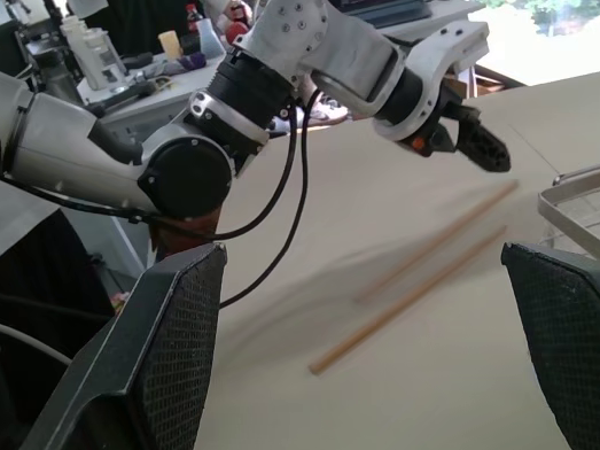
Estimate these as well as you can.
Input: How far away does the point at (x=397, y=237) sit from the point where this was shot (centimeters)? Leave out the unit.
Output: 47.1
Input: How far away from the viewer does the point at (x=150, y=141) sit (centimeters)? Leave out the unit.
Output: 32.5
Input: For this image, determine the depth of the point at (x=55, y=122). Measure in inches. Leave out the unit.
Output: 11.5
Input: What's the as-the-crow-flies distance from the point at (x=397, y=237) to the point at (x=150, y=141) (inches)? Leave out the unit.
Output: 10.4
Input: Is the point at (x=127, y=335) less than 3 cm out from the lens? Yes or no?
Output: No.
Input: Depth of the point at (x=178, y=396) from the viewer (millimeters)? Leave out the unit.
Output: 69
